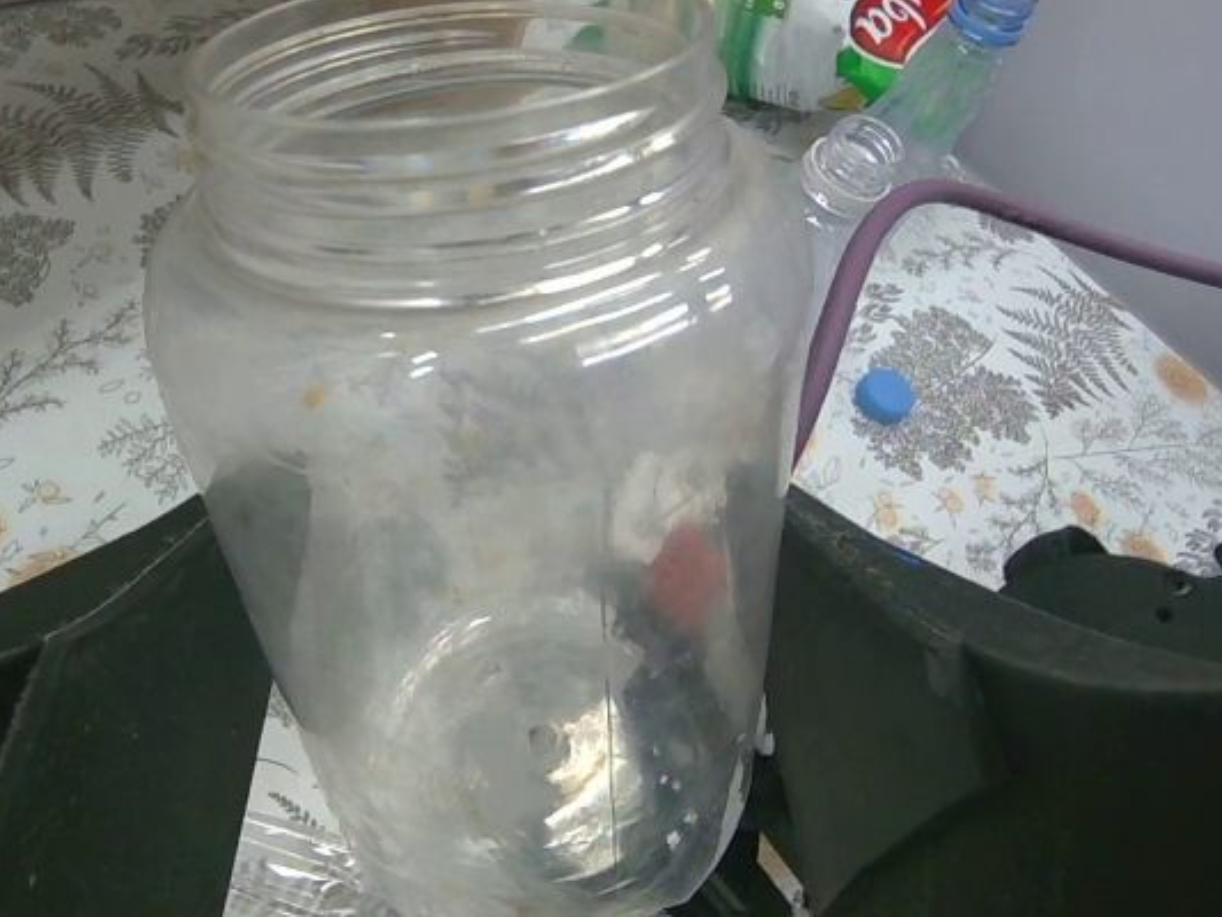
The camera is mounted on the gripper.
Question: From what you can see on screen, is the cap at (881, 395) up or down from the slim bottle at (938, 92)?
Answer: down

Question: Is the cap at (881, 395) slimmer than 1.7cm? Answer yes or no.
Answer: No

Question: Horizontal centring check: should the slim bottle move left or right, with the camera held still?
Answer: left

